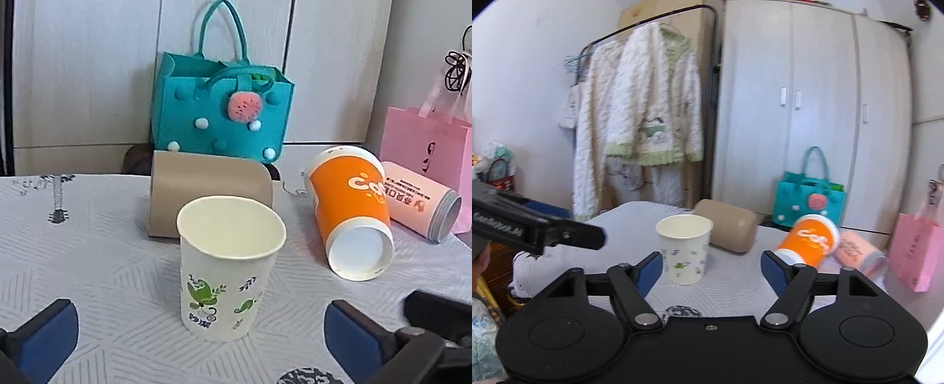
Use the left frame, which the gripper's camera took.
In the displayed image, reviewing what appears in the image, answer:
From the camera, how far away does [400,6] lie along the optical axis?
1.244 metres

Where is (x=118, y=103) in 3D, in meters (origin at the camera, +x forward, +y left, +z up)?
(1.032, 0.273, 0.209)

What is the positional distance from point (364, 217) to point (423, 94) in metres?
0.958

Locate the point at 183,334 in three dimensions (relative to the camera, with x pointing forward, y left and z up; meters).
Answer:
(0.294, 0.034, -0.095)

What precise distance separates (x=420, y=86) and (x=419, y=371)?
125.6 centimetres

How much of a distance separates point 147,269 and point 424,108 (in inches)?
38.16

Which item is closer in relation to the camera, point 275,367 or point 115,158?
point 275,367

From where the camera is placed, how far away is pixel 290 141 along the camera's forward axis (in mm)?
1292

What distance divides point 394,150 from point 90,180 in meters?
0.910

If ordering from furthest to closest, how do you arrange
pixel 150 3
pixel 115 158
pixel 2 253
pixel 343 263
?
1. pixel 115 158
2. pixel 150 3
3. pixel 343 263
4. pixel 2 253

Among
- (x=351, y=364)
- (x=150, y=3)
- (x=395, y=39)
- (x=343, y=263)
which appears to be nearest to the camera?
(x=351, y=364)

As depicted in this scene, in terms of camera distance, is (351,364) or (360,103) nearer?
(351,364)

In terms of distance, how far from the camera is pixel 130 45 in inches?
38.84

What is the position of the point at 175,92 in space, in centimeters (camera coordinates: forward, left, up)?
(88.8, 11.8, 19.8)

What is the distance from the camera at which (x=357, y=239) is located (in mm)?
372

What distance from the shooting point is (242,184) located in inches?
14.90

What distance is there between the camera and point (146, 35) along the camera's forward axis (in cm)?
99.2

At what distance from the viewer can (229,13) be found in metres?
1.038

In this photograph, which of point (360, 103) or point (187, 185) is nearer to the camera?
point (187, 185)

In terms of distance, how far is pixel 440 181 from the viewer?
102.0cm

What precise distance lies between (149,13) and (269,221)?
82.8cm

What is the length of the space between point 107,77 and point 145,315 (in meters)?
0.810

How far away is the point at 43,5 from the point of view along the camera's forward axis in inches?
34.01
